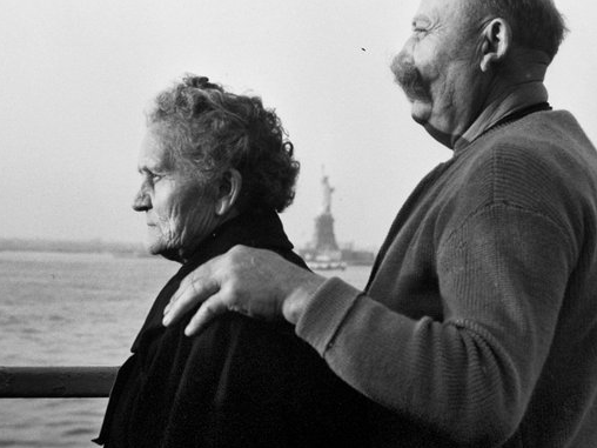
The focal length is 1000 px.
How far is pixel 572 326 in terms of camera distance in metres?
1.35

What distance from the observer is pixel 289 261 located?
1405 mm

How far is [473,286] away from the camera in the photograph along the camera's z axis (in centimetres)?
121

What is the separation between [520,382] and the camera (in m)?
1.19

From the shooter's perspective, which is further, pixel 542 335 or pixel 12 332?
pixel 12 332

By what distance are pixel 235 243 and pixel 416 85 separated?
14.5 inches

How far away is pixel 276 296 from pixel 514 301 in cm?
31

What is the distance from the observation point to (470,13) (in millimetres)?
1480

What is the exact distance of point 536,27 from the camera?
4.90ft

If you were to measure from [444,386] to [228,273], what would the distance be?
0.34 metres

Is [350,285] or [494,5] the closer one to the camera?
[350,285]

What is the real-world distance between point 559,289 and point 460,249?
0.43 feet

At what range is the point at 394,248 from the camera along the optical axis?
1421 mm

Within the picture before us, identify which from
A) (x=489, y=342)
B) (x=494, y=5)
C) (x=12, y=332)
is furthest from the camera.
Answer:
(x=12, y=332)

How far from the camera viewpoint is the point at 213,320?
1.37 m

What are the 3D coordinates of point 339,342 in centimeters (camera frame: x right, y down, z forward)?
(5, 14, 121)

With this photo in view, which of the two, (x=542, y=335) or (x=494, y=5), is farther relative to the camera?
(x=494, y=5)

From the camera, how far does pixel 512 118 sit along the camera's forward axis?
146cm

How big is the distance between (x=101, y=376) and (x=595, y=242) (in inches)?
41.9

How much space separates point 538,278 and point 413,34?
50cm

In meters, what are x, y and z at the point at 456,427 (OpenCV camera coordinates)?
(0.19, 0.24, 1.18)

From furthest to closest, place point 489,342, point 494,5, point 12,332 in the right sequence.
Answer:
1. point 12,332
2. point 494,5
3. point 489,342

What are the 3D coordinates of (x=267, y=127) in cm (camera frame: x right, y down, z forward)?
(-5, -16, 163)
